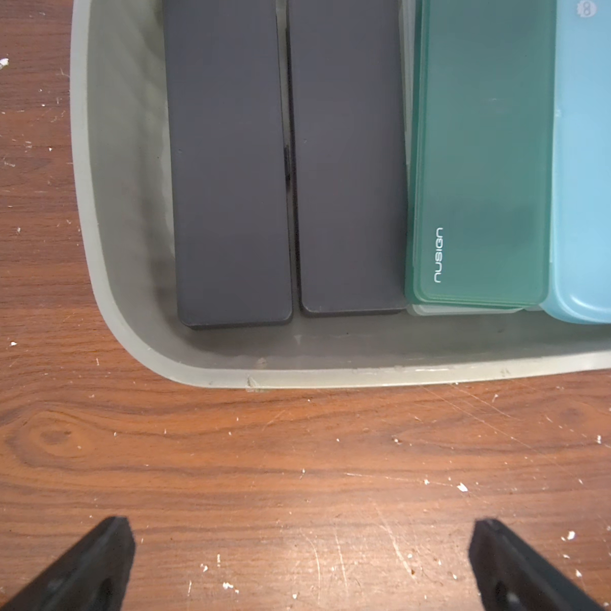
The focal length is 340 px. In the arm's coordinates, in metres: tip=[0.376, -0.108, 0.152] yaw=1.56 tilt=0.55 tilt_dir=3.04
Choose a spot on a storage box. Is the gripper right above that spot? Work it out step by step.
Storage box: at (340, 371)
Spot straight below the gripper: (289, 418)
Offset right in the picture ≈ 0.025 m
Offset up in the picture ≈ 0.032 m
Picture right, in the arm's axes = (cos(yaw), sin(yaw)) = (cos(1.56), sin(1.56)) = (0.011, 1.000)
Picture up, in the arm's axes = (-sin(yaw), cos(yaw)) = (-1.000, 0.011)
Move = offset right * picture right + offset up * picture up = 0.025 * (0.011, 1.000) + 0.032 * (-1.000, 0.011) = (-0.032, 0.025) m
Target = tip + move = (0.376, -0.108) + (-0.032, 0.025) = (0.344, -0.083) m
Length of the move = sqrt((-0.032)^2 + 0.025^2) = 0.041 m
Lined up (within 0.02 m)? 0.041 >= 0.02, so no
